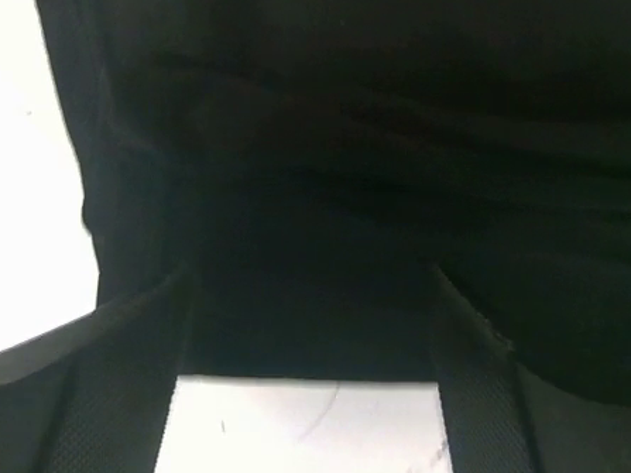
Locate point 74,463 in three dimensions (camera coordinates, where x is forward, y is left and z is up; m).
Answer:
(0.076, 0.033, -0.031)

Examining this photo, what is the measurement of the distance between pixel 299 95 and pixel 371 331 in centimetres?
8.1

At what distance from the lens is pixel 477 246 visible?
176mm

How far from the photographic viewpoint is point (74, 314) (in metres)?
0.200

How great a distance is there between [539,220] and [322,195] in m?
0.069

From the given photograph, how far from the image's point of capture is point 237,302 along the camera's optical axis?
7.16 inches

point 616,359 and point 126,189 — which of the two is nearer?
point 126,189

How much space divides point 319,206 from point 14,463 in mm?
115

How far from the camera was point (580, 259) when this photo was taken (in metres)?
0.176

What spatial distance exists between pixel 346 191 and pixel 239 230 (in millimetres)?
35

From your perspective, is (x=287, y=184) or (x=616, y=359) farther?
(x=616, y=359)

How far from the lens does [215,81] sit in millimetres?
149

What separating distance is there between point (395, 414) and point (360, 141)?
0.389ft

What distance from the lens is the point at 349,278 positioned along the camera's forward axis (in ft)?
0.587

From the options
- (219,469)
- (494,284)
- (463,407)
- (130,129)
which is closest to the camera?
(463,407)

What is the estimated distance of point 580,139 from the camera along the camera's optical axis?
15.5cm

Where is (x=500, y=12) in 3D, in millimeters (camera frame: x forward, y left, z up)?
(155, -53, 65)

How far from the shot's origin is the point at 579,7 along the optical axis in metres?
0.154

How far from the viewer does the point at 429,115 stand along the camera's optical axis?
158 millimetres

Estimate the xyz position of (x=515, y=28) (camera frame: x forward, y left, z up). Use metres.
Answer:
(0.157, -0.058, 0.060)

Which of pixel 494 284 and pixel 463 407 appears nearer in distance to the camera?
pixel 463 407

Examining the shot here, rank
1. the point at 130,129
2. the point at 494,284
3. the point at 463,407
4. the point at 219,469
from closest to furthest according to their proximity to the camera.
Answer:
the point at 463,407 → the point at 130,129 → the point at 494,284 → the point at 219,469

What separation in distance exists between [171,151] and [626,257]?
145mm
